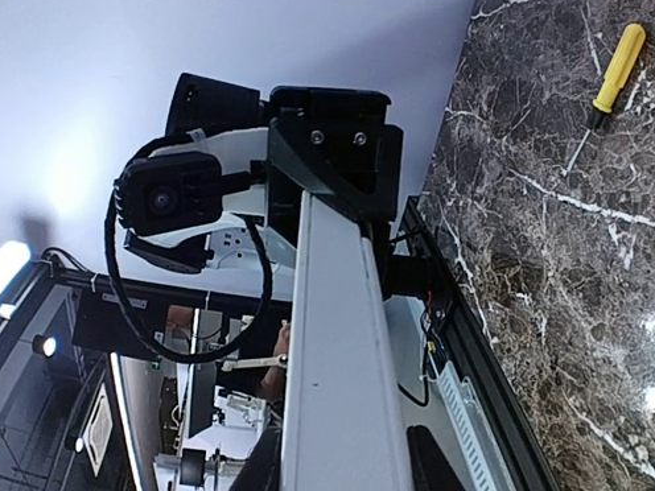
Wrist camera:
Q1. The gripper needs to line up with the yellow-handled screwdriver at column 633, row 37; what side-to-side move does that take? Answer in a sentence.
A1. Lining my fingers up with the yellow-handled screwdriver at column 633, row 37 takes a sideways move of 23.4 cm to the right.

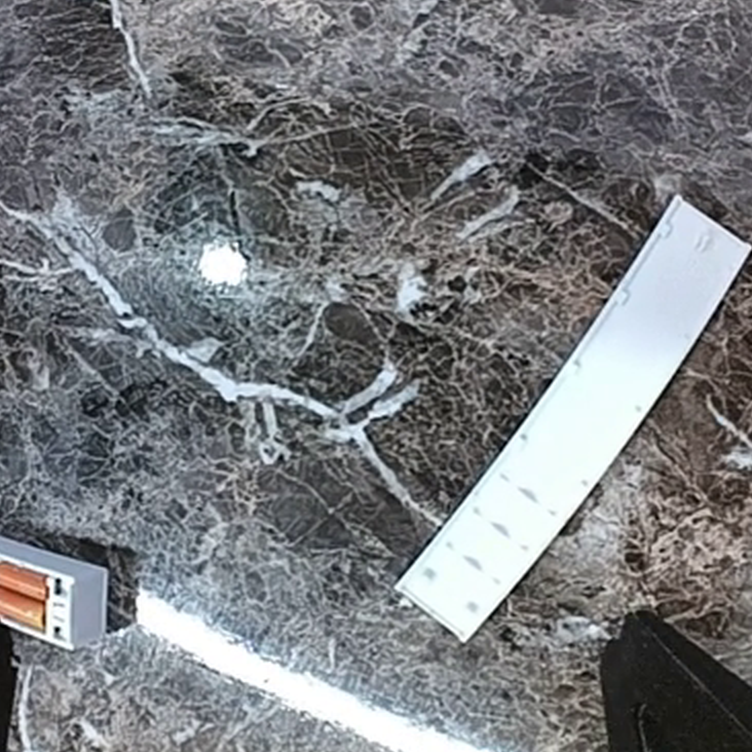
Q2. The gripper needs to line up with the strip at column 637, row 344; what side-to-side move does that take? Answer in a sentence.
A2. Lining my fingers up with the strip at column 637, row 344 takes a sideways move of 9.7 cm to the right.

